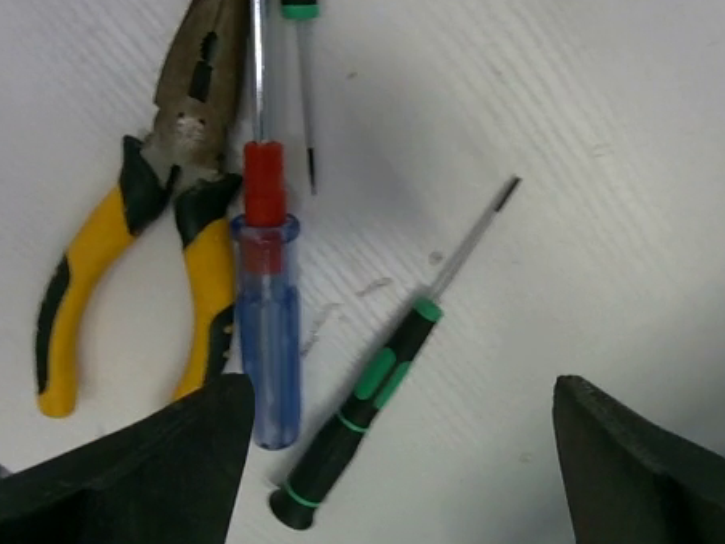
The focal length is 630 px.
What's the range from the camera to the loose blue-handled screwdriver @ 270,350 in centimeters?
20.3 cm.
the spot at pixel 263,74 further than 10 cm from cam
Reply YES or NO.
YES.
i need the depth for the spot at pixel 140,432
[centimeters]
10.6 cm.
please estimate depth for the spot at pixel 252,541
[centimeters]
24.6 cm.
